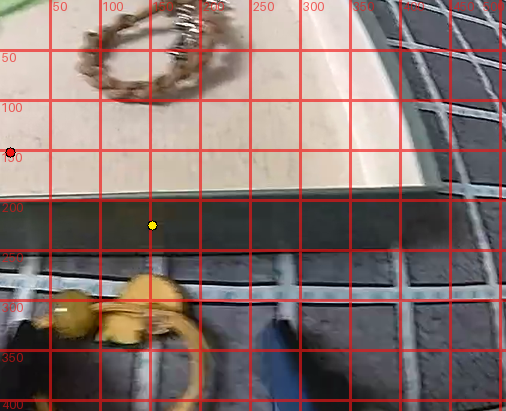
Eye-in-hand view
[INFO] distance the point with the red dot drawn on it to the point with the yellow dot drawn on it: 0.07 m.
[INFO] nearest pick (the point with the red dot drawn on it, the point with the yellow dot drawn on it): The point with the yellow dot drawn on it.
